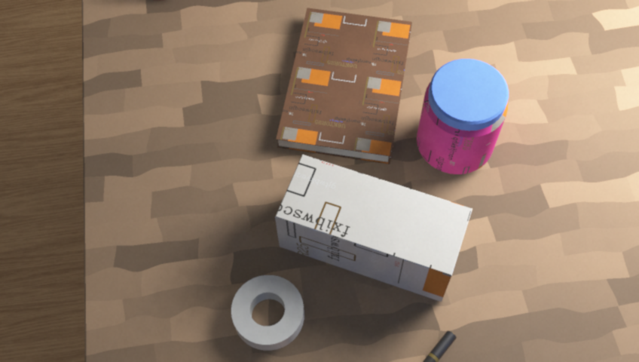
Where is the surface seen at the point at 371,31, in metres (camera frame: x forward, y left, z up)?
(0.854, -0.057, 0.162)

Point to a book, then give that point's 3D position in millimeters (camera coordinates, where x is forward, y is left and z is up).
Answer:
(346,86), at (821, -28, 99)

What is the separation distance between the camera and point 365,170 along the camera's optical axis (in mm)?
795

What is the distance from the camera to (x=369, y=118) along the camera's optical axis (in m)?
0.802

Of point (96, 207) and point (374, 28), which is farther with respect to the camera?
point (374, 28)

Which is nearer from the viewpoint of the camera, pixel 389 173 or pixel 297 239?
pixel 297 239

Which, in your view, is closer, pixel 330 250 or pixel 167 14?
pixel 330 250

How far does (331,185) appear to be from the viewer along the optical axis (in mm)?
709

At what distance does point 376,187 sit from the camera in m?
0.708

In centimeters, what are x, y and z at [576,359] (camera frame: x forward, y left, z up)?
(70.4, -23.1, -16.0)

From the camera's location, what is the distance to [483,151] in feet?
2.475

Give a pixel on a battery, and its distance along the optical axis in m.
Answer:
(441,347), 0.700 m

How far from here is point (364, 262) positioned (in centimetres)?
71.3

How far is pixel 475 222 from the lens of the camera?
2.516 ft

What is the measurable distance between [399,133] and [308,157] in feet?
0.437

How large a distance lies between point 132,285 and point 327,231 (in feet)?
0.652

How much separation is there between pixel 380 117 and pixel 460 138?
108 mm

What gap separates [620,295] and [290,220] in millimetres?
316

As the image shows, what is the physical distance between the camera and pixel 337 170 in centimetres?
71.6
